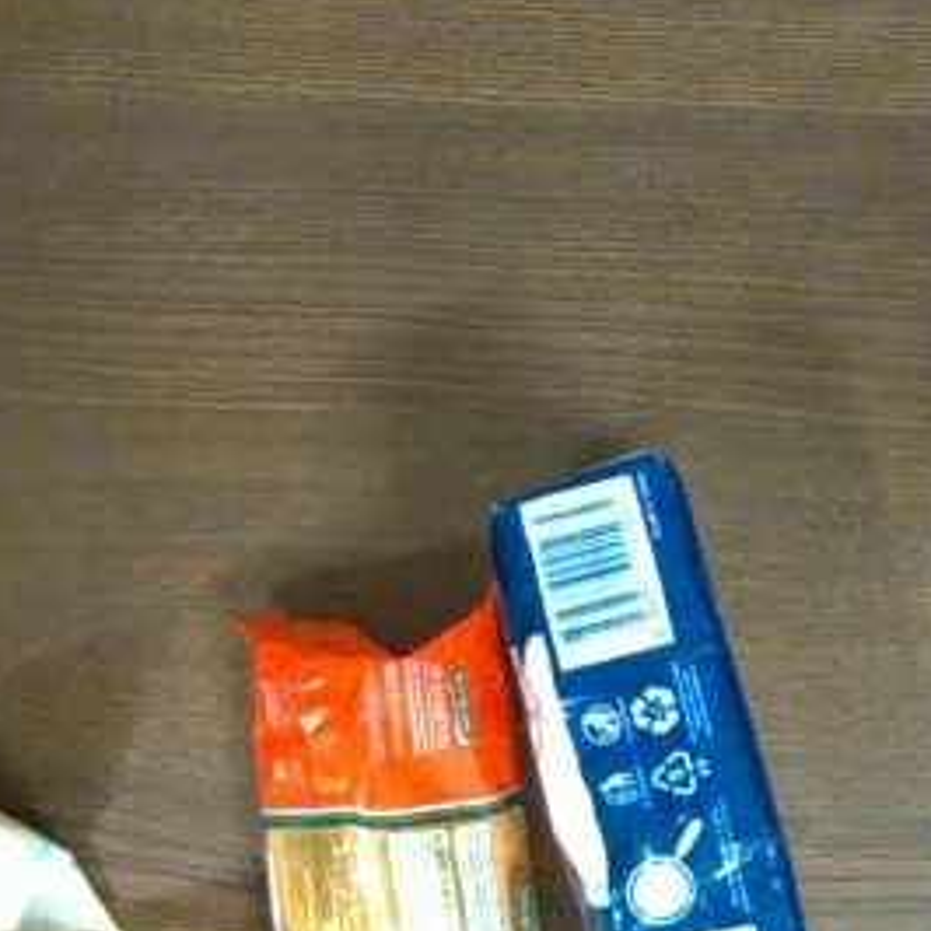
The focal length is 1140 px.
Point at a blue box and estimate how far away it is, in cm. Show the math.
Location: (638, 722)
Opposite edges: (576, 888), (778, 832)
Span in pixels = √((778 − 576)² + (888 − 832)²) = 210 px
True span ≈ 5.5 cm
Depth = focal length × true span ÷ span in pixels = 1140 × 5.5 ÷ 210 = 29.9 cm
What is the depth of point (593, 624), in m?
0.30
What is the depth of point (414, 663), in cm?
33.1
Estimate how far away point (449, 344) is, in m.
0.38
